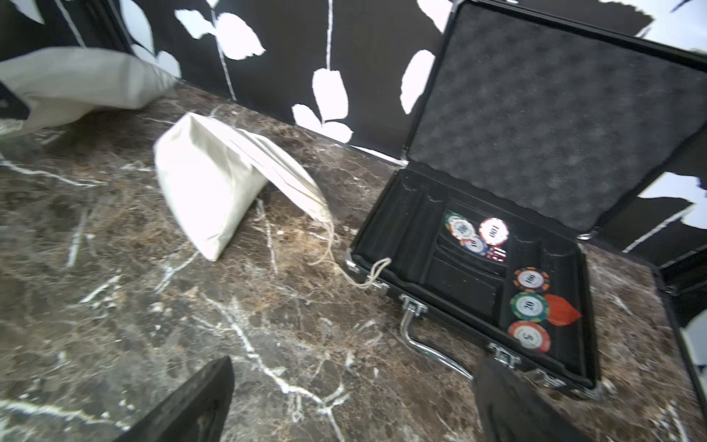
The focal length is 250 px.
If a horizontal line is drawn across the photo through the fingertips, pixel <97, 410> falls below it.
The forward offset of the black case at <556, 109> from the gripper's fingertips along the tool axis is 0.276 metres.
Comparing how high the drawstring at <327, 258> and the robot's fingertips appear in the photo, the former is higher.
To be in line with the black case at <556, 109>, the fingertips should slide 0.254 metres right.
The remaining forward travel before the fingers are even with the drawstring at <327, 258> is 0.224 metres.
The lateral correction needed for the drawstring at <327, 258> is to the left.
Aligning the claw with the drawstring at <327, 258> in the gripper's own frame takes 0.033 metres left and 0.100 metres down.
